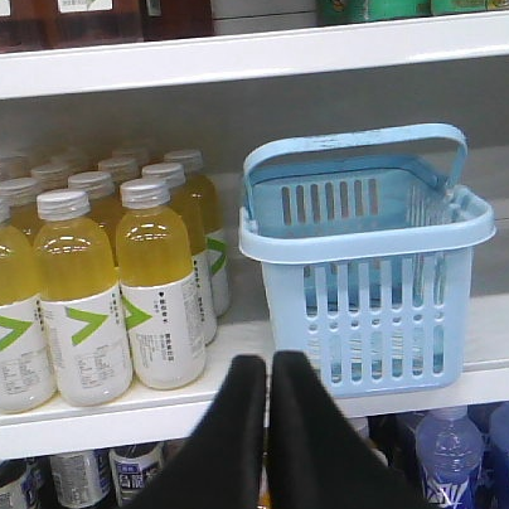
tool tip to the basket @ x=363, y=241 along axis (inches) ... 12.2
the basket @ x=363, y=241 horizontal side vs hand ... right
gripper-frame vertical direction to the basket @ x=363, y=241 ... down
